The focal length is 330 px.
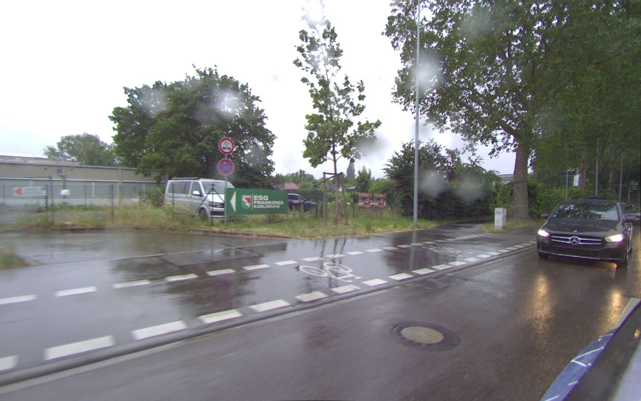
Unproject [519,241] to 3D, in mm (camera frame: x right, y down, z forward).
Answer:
(7034, 1492, 11432)

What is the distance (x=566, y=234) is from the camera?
8.01 metres

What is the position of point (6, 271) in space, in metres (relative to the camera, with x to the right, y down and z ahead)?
(-5.26, 1.23, 5.64)

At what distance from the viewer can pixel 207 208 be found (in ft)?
43.9

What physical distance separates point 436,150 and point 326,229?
44.0 ft

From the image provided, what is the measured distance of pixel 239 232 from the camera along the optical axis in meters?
10.9

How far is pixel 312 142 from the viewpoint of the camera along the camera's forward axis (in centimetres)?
1244

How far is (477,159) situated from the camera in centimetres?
5405

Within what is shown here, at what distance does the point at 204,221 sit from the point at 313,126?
5435mm

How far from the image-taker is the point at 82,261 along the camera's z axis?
20.8 ft

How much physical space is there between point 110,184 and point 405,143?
102 feet

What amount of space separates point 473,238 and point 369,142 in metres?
4.93

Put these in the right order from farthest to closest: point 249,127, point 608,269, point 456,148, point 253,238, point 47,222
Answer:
point 249,127 → point 456,148 → point 47,222 → point 253,238 → point 608,269

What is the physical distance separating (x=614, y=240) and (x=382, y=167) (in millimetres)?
13799

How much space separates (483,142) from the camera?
17446mm

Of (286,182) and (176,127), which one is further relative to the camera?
(286,182)

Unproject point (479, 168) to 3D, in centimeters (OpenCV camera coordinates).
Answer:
(2621, -427, 5313)

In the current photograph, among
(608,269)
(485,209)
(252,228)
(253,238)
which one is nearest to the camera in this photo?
(608,269)

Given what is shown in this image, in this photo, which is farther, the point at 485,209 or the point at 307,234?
the point at 485,209

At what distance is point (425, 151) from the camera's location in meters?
20.0

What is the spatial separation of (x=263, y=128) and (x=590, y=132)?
3125 cm

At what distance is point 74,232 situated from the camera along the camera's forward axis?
1258 cm

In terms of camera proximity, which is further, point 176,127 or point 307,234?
point 176,127
